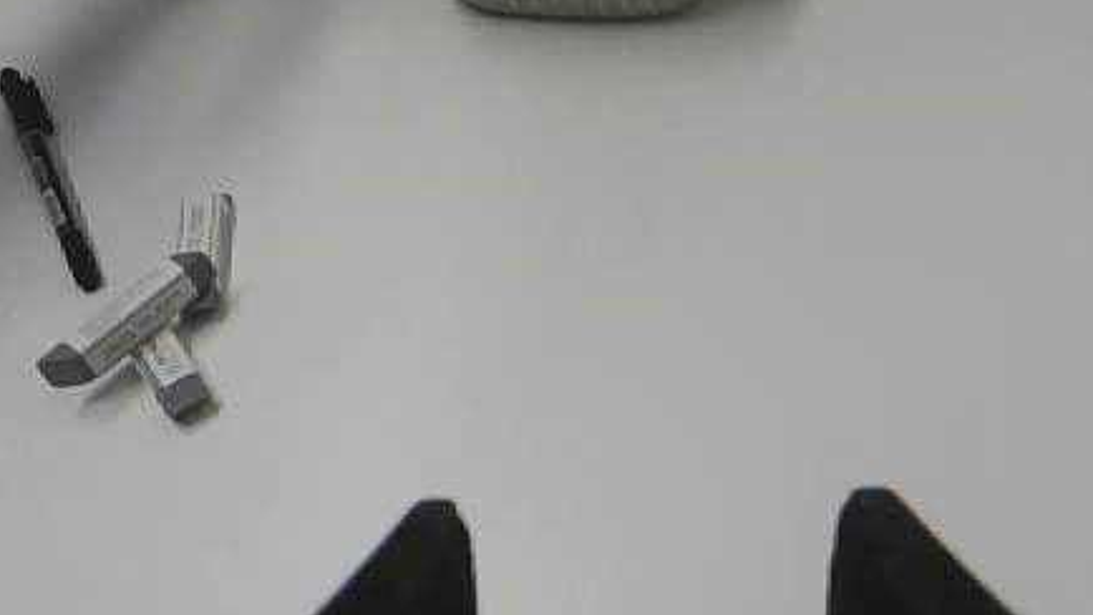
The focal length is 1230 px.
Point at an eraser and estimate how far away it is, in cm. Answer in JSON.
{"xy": [185, 278], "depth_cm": 42.7}
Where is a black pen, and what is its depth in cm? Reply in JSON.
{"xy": [26, 112], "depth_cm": 51.3}
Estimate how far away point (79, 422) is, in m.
0.42
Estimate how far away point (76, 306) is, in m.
0.45
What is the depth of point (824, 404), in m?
0.40
